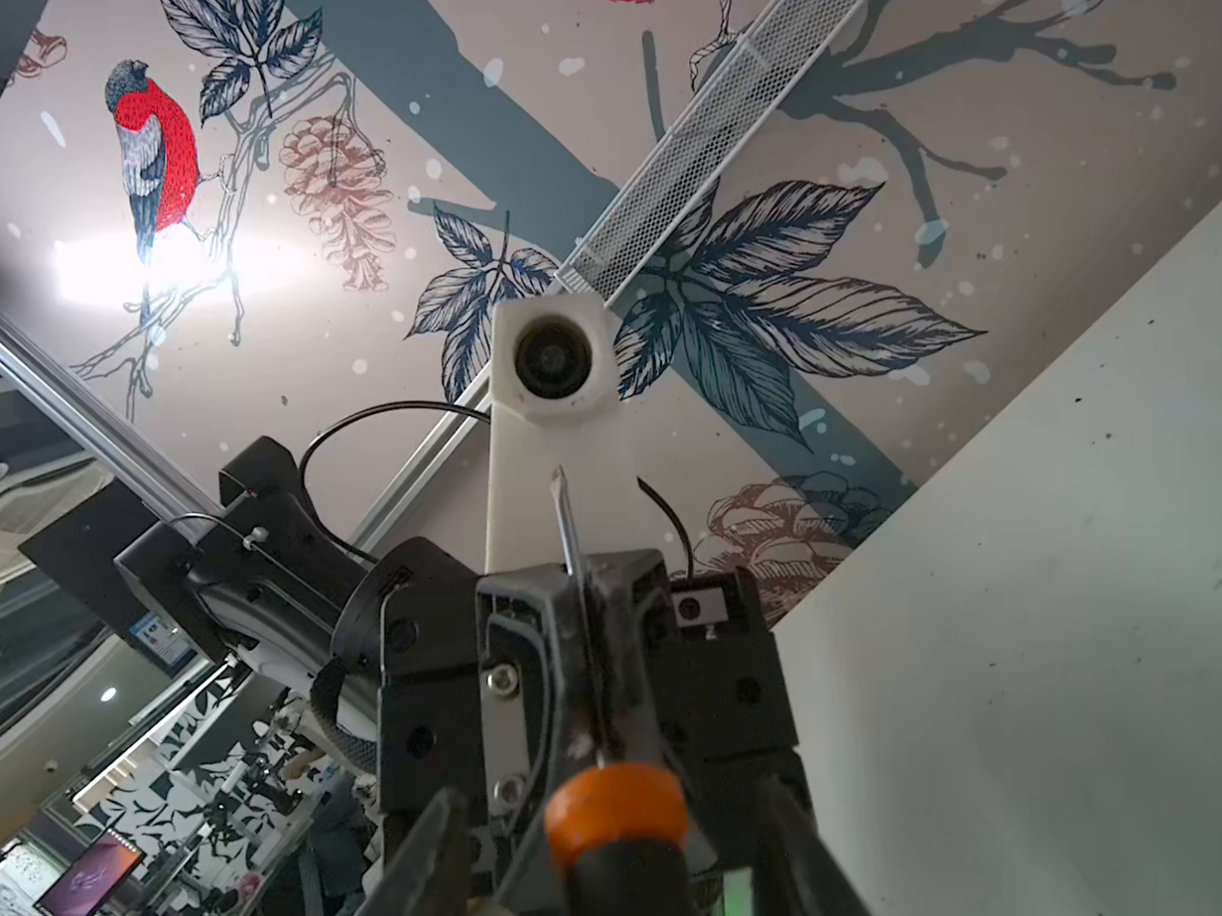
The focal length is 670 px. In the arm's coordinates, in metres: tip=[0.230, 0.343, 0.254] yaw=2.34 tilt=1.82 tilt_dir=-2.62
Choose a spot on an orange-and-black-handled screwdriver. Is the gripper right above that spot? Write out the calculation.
Orange-and-black-handled screwdriver: pixel (625, 883)
Spot straight below the gripper: (604, 818)
Gap right in the picture ≈ 0.005 m
Gap up in the picture ≈ -0.017 m
Picture right, in the arm's axes = (cos(yaw), sin(yaw)) = (cos(2.34), sin(2.34)) = (-0.696, 0.718)
Picture up, in the arm's axes = (-sin(yaw), cos(yaw)) = (-0.718, -0.696)
Move = gap right × picture right + gap up × picture up = 0.005 × (-0.696, 0.718) + (-0.017) × (-0.718, -0.696) = (0.009, 0.015) m
Target = tip + move = (0.230, 0.343) + (0.009, 0.015) = (0.239, 0.358) m
Length of the move = √(0.009² + 0.015²) = 0.017 m
Lined up (within 0.02 m)? 0.017 < 0.02, so yes
